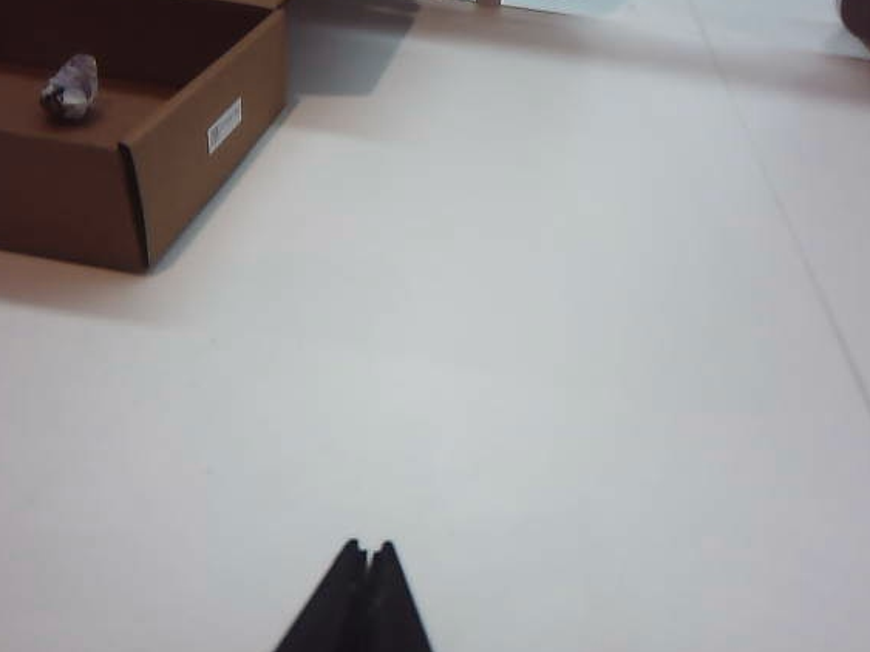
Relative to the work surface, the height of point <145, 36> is 3.0 centimetres.
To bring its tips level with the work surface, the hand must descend 11.2 centimetres.
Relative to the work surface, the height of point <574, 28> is 0.0 centimetres.
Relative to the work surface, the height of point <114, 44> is 2.2 centimetres.
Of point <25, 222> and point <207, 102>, point <207, 102> is higher.
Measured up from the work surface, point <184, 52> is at 2.5 centimetres.
